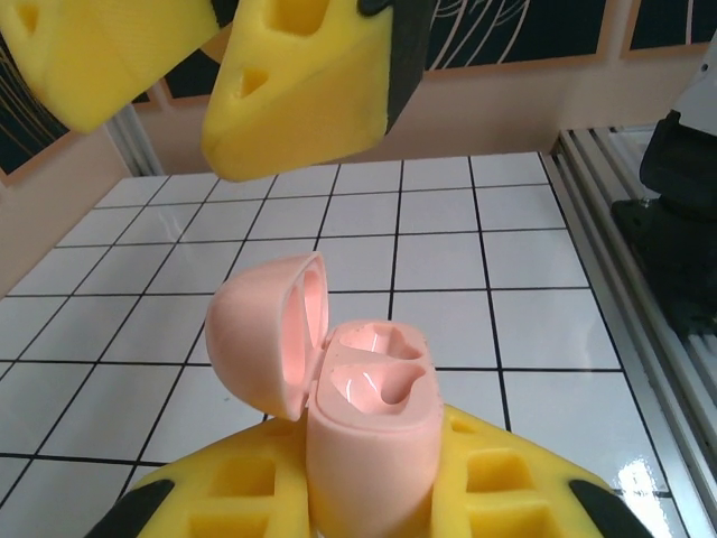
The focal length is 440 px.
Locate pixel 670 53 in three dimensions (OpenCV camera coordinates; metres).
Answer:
(0.434, -0.302, 0.607)

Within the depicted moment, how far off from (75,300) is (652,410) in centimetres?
61.0

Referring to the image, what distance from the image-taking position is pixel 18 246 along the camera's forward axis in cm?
58.7

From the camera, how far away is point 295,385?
0.068m

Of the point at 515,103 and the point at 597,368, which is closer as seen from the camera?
the point at 597,368

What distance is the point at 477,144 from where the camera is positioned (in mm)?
724

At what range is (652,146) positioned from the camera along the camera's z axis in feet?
1.263

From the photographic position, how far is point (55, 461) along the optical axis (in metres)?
0.376

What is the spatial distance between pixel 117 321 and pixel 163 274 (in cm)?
8.2

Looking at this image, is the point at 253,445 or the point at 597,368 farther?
the point at 597,368

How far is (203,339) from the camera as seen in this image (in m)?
0.460

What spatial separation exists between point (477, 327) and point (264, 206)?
0.363 meters

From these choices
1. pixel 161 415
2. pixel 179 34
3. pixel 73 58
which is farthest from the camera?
pixel 161 415

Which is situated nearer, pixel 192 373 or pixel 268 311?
pixel 268 311

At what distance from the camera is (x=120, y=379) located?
43.5 centimetres

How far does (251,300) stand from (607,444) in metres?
0.348

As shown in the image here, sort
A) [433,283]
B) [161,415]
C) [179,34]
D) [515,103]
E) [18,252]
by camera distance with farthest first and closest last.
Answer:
[515,103], [18,252], [433,283], [161,415], [179,34]

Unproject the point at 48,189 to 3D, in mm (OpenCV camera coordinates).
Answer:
(-445, -118, 635)

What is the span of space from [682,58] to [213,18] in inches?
28.68

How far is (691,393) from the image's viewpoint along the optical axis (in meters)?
0.345

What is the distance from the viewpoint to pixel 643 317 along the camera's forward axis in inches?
16.15

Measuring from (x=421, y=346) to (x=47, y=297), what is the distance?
0.613 meters

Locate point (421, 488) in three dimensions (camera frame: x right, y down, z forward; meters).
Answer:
(0.009, 0.030, 0.062)
